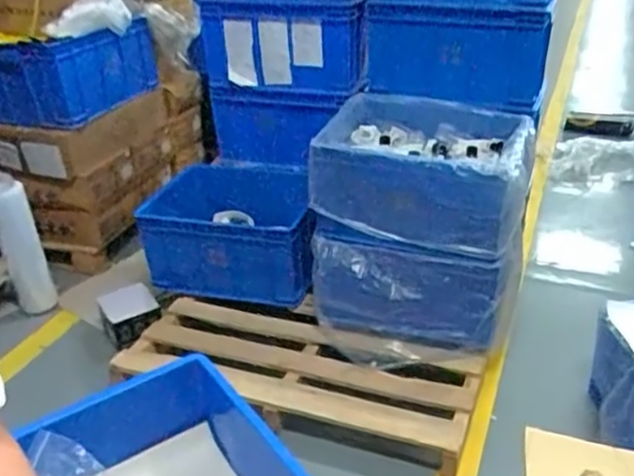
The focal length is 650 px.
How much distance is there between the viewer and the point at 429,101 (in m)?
2.014

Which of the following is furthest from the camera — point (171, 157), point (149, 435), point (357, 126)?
point (171, 157)

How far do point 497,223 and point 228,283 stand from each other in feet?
3.090

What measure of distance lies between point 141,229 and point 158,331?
1.279 ft

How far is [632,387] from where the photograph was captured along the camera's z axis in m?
1.593

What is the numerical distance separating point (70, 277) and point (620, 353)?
198.3 centimetres

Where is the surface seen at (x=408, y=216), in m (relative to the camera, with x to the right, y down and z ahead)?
(0.253, -0.059, 1.766)

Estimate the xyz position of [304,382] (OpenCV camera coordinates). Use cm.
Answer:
(-3.4, 40.9, 182.7)

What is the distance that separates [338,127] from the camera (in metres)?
2.050

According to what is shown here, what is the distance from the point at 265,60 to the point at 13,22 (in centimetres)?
89.0

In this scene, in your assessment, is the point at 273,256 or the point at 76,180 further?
the point at 76,180

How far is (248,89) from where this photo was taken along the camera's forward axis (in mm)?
2330

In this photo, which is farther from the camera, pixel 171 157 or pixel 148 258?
pixel 171 157

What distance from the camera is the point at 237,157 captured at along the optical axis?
8.044 feet

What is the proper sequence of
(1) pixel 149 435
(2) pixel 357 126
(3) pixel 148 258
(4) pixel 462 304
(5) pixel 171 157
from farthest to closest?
(5) pixel 171 157
(3) pixel 148 258
(2) pixel 357 126
(4) pixel 462 304
(1) pixel 149 435

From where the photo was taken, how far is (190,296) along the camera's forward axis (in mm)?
2236

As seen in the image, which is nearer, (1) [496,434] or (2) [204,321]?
(1) [496,434]

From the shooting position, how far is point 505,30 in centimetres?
191.2

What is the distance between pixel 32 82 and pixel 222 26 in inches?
26.82

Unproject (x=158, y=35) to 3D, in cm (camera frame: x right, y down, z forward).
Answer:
(-65.5, -84.0, 271.8)

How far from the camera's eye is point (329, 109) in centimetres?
221.8

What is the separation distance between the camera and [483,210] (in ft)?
5.471

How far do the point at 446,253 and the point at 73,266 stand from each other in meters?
1.499
